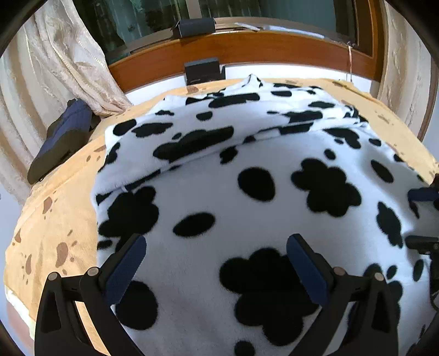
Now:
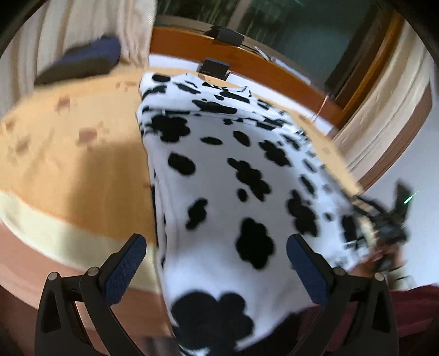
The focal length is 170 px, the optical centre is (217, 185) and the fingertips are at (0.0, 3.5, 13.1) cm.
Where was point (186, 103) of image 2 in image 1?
[145, 161]
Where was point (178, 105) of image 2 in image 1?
[135, 170]
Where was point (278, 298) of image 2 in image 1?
out of view
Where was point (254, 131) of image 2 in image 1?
[280, 147]
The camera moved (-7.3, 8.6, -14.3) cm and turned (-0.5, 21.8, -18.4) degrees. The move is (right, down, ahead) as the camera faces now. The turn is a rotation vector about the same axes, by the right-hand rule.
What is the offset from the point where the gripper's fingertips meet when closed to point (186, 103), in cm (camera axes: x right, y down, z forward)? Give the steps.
Match in image 1: (145, 161)
Lens distortion: small
Corrected for the turn = (145, 161) rotated by (0.5, -21.8, 18.4) degrees = (66, 113)
Disparity in x = 66 - 186 = -120 px
Pixels from centre = 66 - 217 = -151 px
Depth = (focal length * move right - pixels from centre * move ahead) / disparity = (170 * (-7.3) - (-151) * (-14.3)) / (-120) = (-1241 - 2159.3) / (-120) = -3400.3 / (-120) = 28.3 cm
Right of the camera ≈ -5.7 cm
Down from the camera ≈ -15.1 cm
From the fingertips = (right, down, depth) - fingertips = (-5.7, -15.1, 28.3) - (0.0, 3.5, 13.1) = (-5.7, -18.6, 15.2) cm
Would closing now pinch that exact spot? no
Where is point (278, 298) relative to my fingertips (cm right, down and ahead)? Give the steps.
Match in image 1: out of view, so can't triangulate
Depth by eye ≈ 13.2 cm
Right of the camera ≈ 6.0 cm
Down from the camera ≈ 11.1 cm
From the fingertips = (right, down, depth) - fingertips = (6.0, 11.1, 13.2) - (0.0, 3.5, 13.1) = (6.0, 7.6, 0.1) cm
Would closing now pinch that exact spot? no
